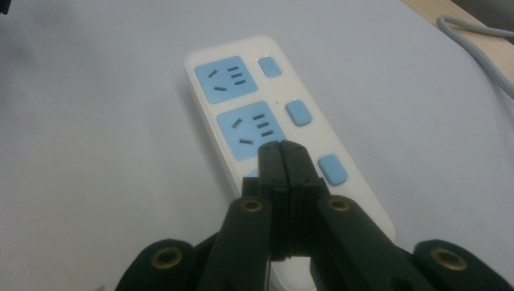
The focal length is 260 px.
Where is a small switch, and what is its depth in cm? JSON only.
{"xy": [297, 109], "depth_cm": 16.9}
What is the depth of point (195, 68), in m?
0.179
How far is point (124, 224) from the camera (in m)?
0.158
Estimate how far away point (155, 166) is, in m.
0.176
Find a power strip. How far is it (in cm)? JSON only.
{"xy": [253, 100], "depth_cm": 17.1}
